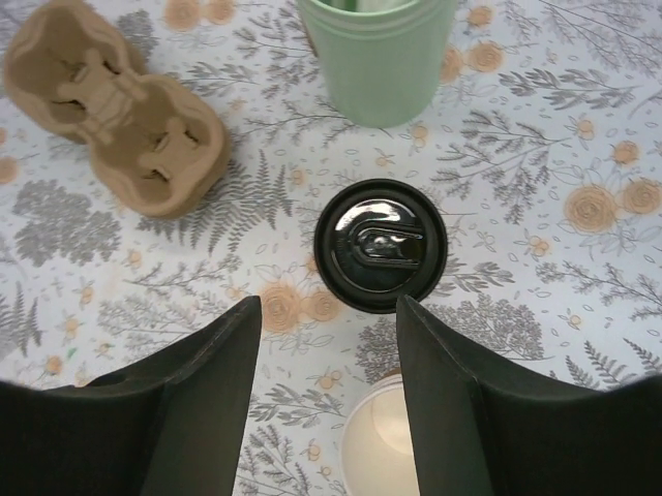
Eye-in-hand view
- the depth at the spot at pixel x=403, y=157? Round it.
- about 14 in
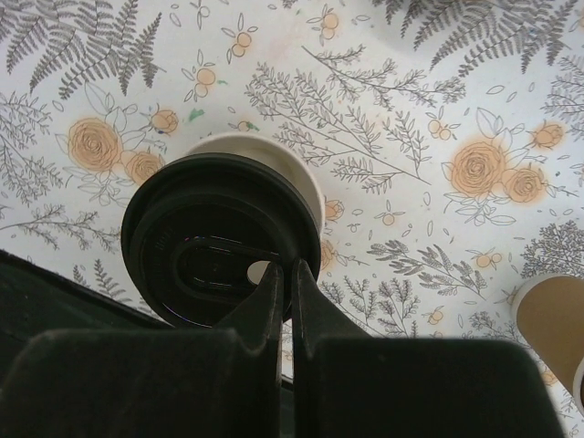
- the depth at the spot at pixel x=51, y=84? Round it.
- about 10 in
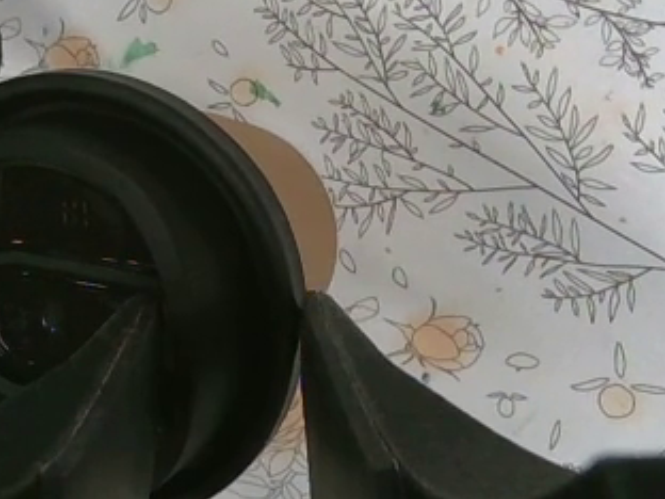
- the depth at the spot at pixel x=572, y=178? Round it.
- about 9 in
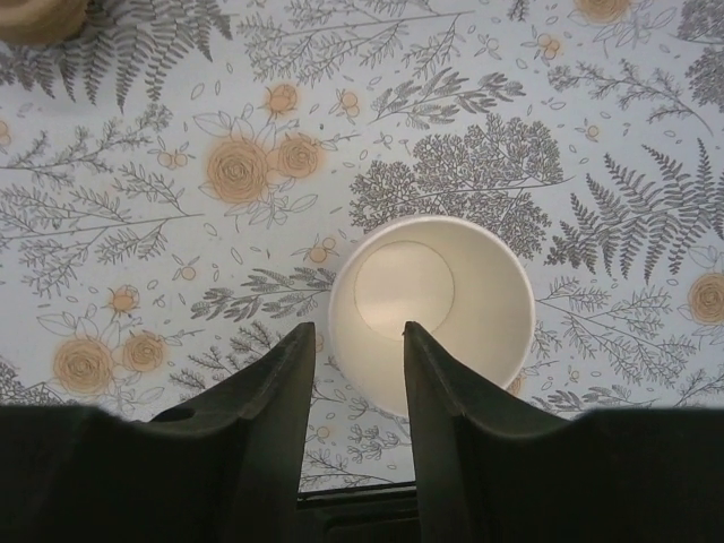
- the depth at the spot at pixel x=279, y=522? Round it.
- about 3 in
